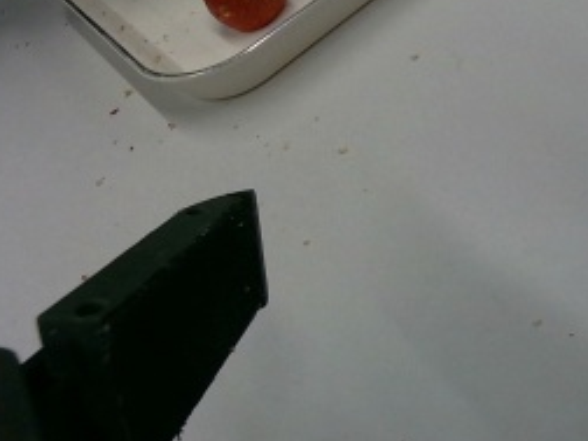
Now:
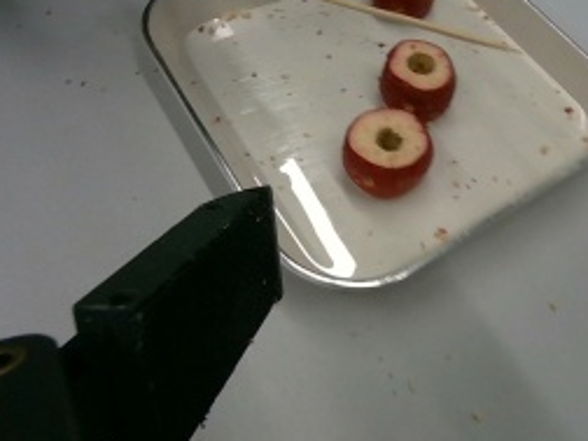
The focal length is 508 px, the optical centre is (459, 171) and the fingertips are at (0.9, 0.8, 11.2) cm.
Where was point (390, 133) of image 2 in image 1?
out of view
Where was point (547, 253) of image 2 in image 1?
[406, 22]
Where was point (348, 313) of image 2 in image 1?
[230, 114]
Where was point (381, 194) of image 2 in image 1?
[248, 27]
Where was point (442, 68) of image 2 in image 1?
out of view
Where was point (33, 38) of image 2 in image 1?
out of view
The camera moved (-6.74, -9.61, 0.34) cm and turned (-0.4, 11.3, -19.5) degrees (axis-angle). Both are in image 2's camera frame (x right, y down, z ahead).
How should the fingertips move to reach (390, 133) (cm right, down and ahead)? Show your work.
Same point in image 1: out of view, so can't triangulate
Estimated depth ≈ 17.3 cm
Right of the camera = (x - centre x) · depth / focal length = (390 - 459) · 17.3 / 508 = -2.3 cm
Down from the camera = (y - centre y) · depth / focal length = (133 - 171) · 17.3 / 508 = -1.3 cm
Offset = (right, down, depth) - fingertips = (-2.3, -1.3, 17.3) - (0.9, 0.8, 11.2) = (-3.2, -2.1, 6.1) cm
Would the fingertips close on that exact spot? no
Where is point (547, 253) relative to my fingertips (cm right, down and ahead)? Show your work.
Same point in image 1: (406, 22)
Lens distortion: small
Corrected for the turn = (406, 22) rotated by (0.4, -11.3, 19.5) degrees = (359, -13)
Shift in y = -13 - 253 = -266 px
Pixels from centre = -13 - 171 = -184 px
Depth = (focal length · move down - pixels from centre · move ahead) / shift = (508 · (-9.61) - (-184) · 0.34) / (-266) = (-4881.88 - (-62.56)) / (-266) = -4819.32 / (-266) = 18.1 cm
Right of the camera = (x - centre x) · depth / focal length = (547 - 459) · 18.1 / 508 = 3.1 cm
Down from the camera = (y - centre y) · depth / focal length = (253 - 171) · 18.1 / 508 = 2.9 cm
Offset = (right, down, depth) - fingertips = (3.1, 2.9, 18.1) - (0.9, 0.8, 11.2) = (2.2, 2.1, 6.9) cm
Would the fingertips close on that exact spot? no
